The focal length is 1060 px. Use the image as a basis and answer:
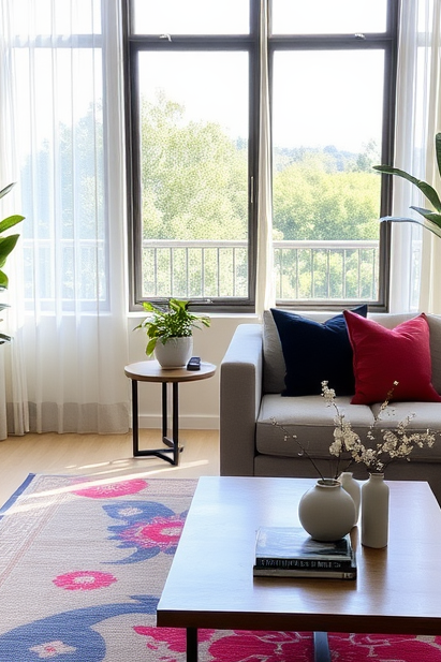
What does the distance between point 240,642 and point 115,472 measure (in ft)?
6.55

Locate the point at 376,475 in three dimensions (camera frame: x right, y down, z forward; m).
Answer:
(0.46, 0.43, 3.11)

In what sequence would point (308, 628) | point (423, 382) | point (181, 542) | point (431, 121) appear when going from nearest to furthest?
point (308, 628) → point (181, 542) → point (423, 382) → point (431, 121)

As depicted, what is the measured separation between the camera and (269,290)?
19.9 ft

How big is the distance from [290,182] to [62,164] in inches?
50.9

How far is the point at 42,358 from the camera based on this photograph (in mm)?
6052

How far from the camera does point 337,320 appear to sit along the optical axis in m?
4.98

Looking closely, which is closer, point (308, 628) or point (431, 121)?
point (308, 628)

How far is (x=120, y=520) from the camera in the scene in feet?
14.8

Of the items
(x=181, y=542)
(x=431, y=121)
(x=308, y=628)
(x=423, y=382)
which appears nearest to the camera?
(x=308, y=628)

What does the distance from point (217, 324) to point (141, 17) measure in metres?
1.80

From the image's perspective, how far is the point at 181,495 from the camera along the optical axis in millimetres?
4889

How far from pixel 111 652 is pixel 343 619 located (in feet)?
3.38

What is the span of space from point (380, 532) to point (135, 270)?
3428mm

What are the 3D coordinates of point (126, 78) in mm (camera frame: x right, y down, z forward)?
(-538, -1439, 6060)

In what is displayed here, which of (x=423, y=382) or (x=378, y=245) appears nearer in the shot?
(x=423, y=382)

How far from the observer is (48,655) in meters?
3.29

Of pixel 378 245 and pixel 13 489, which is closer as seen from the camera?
pixel 13 489

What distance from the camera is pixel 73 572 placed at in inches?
156

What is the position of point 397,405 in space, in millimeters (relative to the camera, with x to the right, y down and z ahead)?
(780, 327, 4635)

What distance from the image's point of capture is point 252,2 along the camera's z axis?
5.96 m

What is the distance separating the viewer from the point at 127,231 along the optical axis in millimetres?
6095

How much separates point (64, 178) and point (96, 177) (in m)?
0.18
